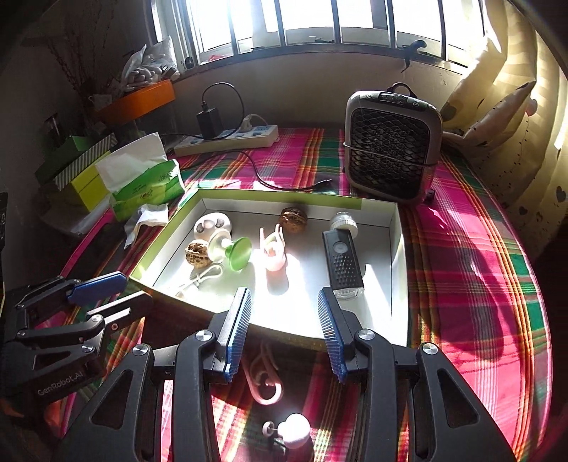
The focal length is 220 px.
Query: To pick up the black flashlight, how wide is it across?
Result: 0.026m
Query: Tell me which of the crumpled tissue and the shallow box is more distant from the lens.
A) the shallow box
B) the crumpled tissue
Result: B
Query: Where along the depth axis is the green-and-white spool, counting from the camera?
A) 0.190m
B) 0.635m
C) 0.347m
Result: A
Query: Compute the depth of the green tissue pack in camera coordinates.
A) 0.186m
B) 0.070m
C) 0.115m
D) 0.303m
Result: D
Query: Is the black flashlight nearer to the camera than the pink hook, or the other way round?
A) the pink hook
B) the black flashlight
Result: A
Query: farther from camera: the power strip or the pink clip?
A) the pink clip
B) the power strip
Result: B
